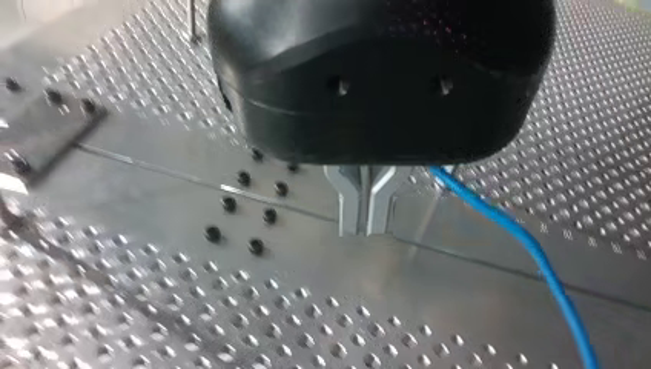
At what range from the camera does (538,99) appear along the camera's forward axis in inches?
20.70

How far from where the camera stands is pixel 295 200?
0.350m

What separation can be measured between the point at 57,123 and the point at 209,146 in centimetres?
11.4

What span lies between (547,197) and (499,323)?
0.494ft

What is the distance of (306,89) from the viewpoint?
0.081 m

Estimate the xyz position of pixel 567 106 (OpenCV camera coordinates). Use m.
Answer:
(0.266, -0.098, 0.525)

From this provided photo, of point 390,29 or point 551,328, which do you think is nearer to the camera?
point 390,29

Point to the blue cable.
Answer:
[538, 252]

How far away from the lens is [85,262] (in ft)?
0.930

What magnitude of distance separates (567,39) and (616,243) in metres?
0.408

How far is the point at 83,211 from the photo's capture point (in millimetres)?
310

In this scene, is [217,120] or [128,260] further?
[217,120]

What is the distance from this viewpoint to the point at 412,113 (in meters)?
0.085

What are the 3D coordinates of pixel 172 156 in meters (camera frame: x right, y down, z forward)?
(-0.121, -0.030, 0.362)

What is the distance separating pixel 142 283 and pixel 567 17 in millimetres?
739

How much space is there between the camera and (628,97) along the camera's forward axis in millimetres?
568

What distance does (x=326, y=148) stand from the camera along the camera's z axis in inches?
3.62

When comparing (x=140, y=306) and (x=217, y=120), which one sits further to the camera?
(x=217, y=120)
